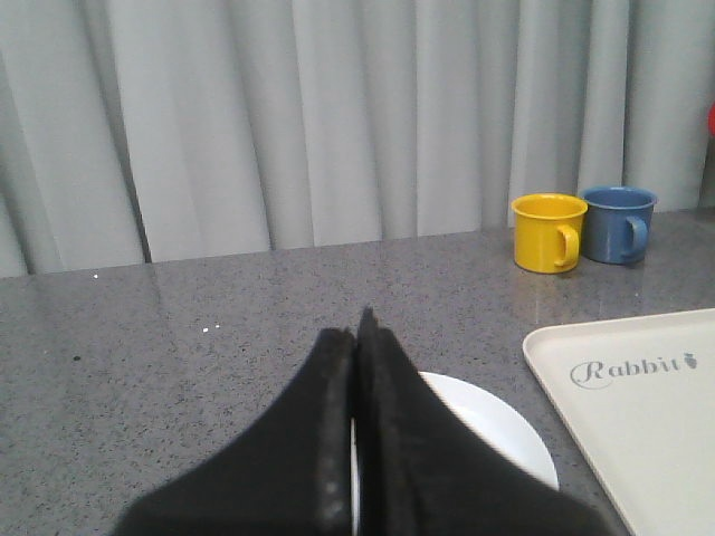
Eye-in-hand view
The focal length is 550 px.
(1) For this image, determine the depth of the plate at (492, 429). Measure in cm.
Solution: About 37.3 centimeters from the camera.
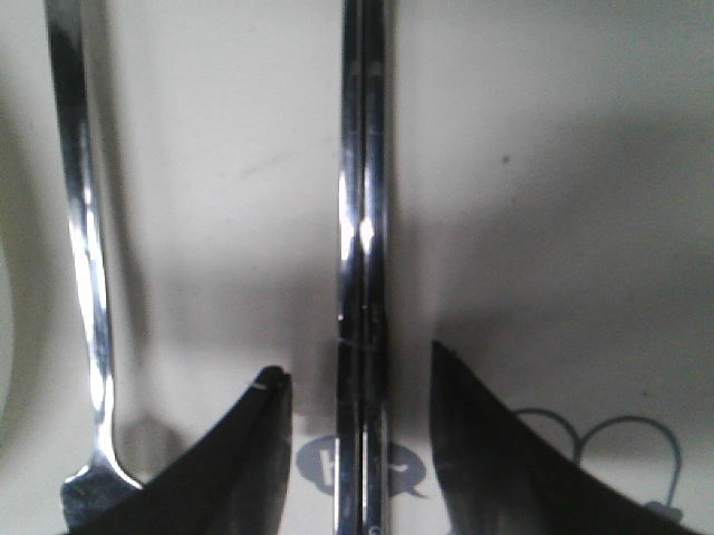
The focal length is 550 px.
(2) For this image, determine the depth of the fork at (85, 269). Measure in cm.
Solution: About 12.8 centimeters from the camera.
